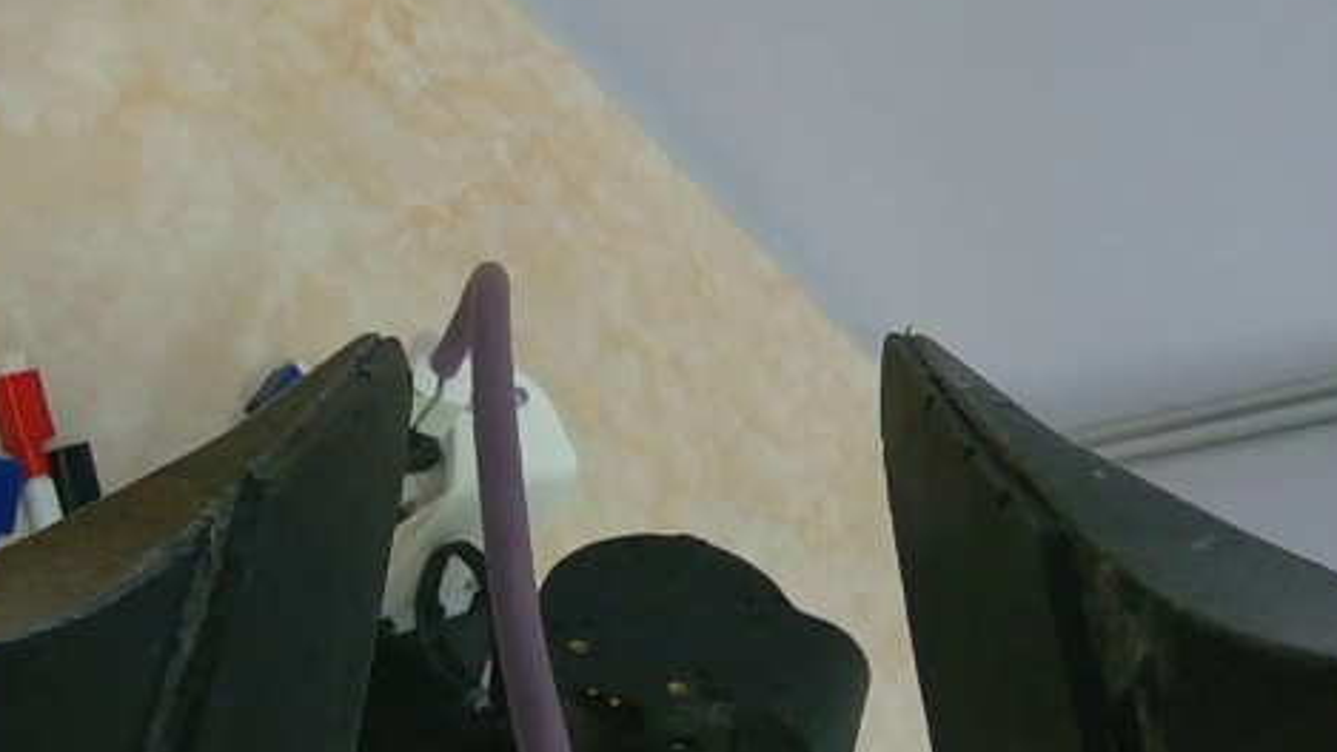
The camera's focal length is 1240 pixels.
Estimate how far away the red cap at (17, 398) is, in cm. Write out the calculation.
Actual span ≈ 3.8 cm
Edge pixels: (7, 358), (36, 474)
Span in pixels = √((36 - 7)² + (474 - 358)²) = 120 px
Depth = focal length × actual span / span in pixels = 1240 × 3.8 / 120 = 39.3 cm
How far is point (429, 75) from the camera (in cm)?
61.9
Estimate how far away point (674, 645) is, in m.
0.25
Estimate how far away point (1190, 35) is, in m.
0.69
